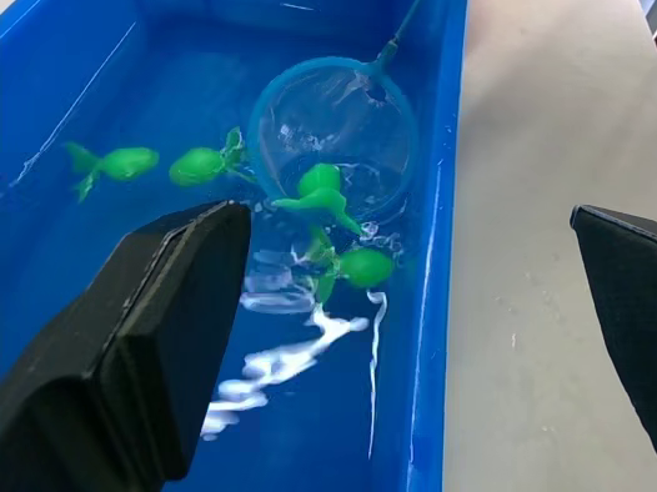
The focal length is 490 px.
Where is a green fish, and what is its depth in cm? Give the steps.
Location: (123, 164)
Endpoints: (75, 172), (153, 150)
Span in the image = √((153 − 75)² + (172 − 150)²) = 81 px
Actual span ≈ 3.3 cm
Depth = focal length × actual span / span in the image = 490 × 3.3 / 81 = 20.0 cm
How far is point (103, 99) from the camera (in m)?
0.231
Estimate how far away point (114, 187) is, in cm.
20.6
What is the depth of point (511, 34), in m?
0.340
